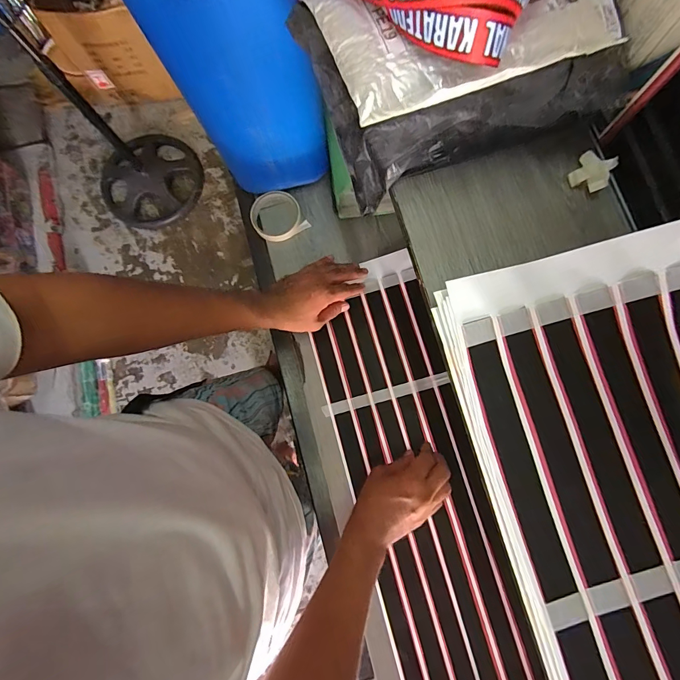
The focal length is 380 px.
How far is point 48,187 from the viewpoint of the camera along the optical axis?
1.610 meters

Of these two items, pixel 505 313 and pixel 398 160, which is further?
pixel 398 160

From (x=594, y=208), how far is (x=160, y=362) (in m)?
1.491

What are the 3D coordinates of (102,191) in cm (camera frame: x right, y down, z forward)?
(-101.5, -63.7, 165.6)

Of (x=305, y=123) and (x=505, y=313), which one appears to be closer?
(x=505, y=313)

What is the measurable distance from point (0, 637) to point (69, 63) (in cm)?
222.0

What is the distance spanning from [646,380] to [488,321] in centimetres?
14.5

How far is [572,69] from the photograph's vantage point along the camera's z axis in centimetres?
27.8

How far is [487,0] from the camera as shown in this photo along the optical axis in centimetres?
21.6

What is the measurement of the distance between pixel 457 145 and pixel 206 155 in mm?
1615

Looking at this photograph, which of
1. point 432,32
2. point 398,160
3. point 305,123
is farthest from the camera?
point 305,123

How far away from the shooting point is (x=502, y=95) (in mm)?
282

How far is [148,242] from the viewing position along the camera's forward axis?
1.581 m

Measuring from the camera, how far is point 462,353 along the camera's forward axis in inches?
11.72

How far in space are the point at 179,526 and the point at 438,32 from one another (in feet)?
1.248

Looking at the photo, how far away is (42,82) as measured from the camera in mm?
1754

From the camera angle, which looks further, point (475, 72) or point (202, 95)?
point (202, 95)

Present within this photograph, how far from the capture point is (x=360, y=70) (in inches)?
10.37

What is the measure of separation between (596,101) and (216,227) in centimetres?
148.2

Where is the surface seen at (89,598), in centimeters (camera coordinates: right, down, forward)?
(-14.4, 15.0, 22.3)

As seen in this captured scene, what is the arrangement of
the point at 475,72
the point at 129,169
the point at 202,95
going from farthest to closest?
the point at 129,169 → the point at 202,95 → the point at 475,72

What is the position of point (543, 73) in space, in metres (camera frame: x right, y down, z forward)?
(0.152, -0.199, 0.274)

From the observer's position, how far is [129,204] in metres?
1.607
